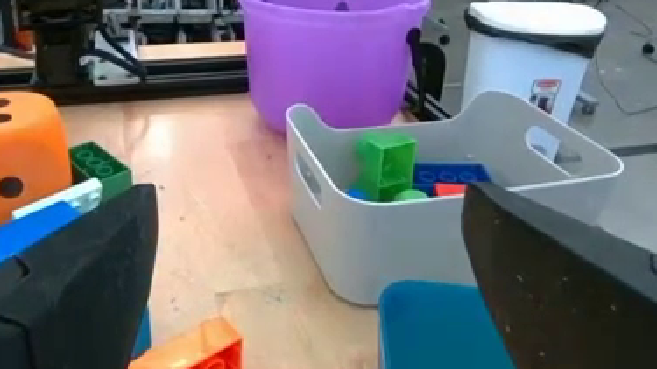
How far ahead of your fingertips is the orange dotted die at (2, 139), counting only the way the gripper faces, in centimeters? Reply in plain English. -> Projected onto the approach axis, the distance from the fingertips to the orange dotted die at (2, 139) comes to 24.7 cm.
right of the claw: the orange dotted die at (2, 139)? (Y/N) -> N
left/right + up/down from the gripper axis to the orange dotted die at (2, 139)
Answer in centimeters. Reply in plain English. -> To line the gripper up with the orange dotted die at (2, 139) in its own frame, it should move 17.7 cm left and 9.6 cm down.
